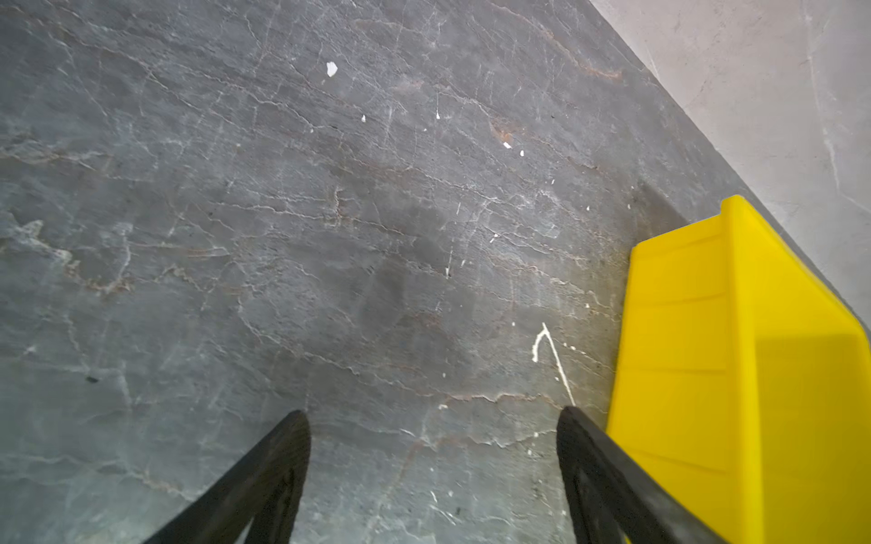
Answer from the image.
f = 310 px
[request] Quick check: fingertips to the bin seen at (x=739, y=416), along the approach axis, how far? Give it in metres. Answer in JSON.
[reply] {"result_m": 0.033}
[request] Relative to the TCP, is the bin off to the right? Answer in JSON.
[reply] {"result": true}
